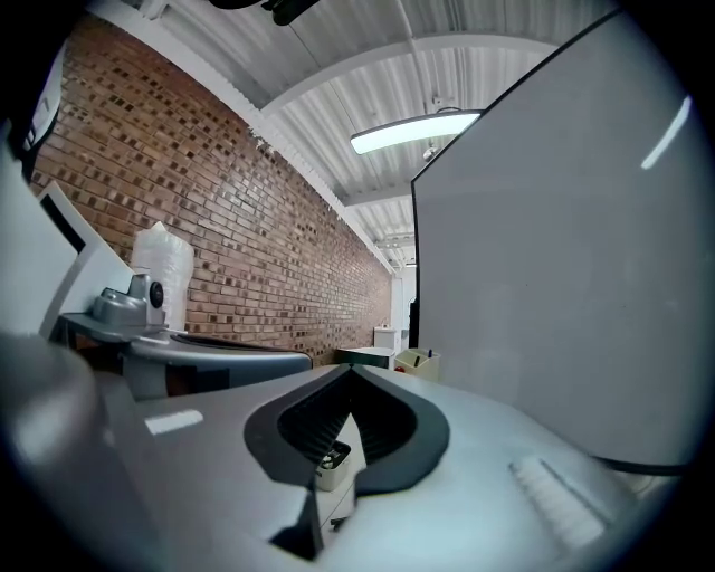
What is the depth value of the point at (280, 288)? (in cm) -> 136.1 cm
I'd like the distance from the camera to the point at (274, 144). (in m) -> 1.199 m
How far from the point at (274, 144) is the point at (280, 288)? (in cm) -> 133.1 cm
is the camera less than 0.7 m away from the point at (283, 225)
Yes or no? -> no
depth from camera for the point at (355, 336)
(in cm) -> 269.3 cm
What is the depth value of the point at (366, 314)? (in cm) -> 317.3 cm
